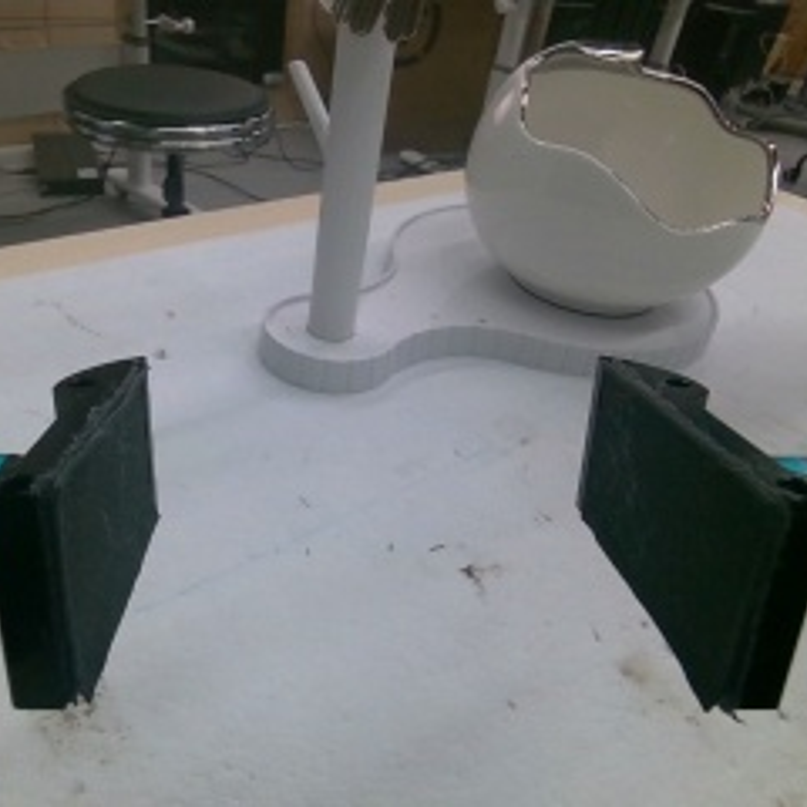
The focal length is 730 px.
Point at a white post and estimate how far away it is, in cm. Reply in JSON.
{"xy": [361, 52], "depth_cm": 23.4}
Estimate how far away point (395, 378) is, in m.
0.304
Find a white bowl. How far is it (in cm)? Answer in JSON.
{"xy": [620, 186], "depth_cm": 28.1}
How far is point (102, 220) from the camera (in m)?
1.864
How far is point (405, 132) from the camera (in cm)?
260.4
